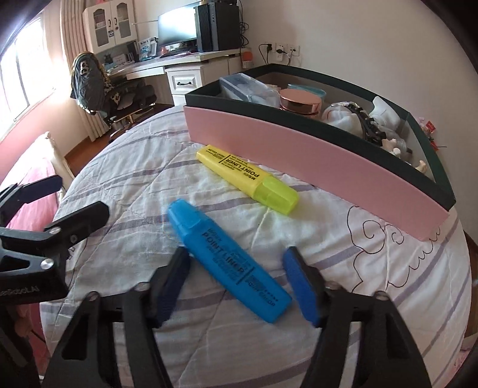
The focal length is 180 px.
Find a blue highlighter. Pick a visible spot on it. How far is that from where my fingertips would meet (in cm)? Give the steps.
Where the fingertips would meet: at (237, 255), depth ≈ 12.9 cm
Blue highlighter: at (213, 248), depth ≈ 10.6 cm
Forward = object depth − fingertip depth = 10.6 − 12.9 = -2.3 cm
Right of the fingertips ≈ -1.4 cm
Down from the fingertips ≈ -1.1 cm
Total distance = √(forward² + right² + down²) = √((-2.3)² + (-1.4)² + (-1.1)²) = 2.9 cm
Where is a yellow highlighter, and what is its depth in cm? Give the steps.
Pixel: (257, 184)
Edge pixels: (239, 189), (255, 165)
Span in the image = √((255 − 239)² + (189 − 165)²) = 29 px
True span ≈ 2.4 cm
Depth = focal length × true span / span in the image = 180 × 2.4 / 29 = 14.9 cm
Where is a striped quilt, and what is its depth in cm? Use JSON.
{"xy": [213, 344], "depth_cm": 8.1}
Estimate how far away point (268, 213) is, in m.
0.135
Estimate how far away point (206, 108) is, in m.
0.157
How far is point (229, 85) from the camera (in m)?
0.168
